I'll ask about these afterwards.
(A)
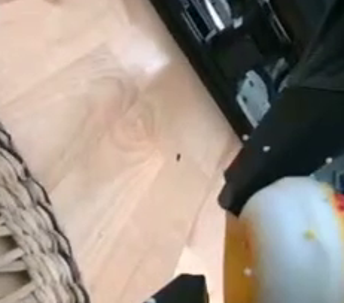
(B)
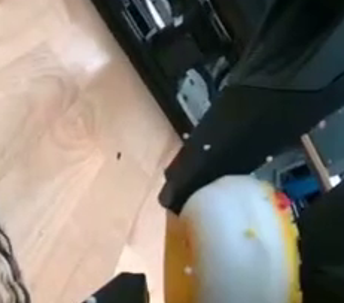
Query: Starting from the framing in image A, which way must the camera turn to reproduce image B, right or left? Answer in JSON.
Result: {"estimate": "right"}
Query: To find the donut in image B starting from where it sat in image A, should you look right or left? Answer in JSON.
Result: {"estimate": "left"}
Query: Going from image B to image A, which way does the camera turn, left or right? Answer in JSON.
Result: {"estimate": "left"}
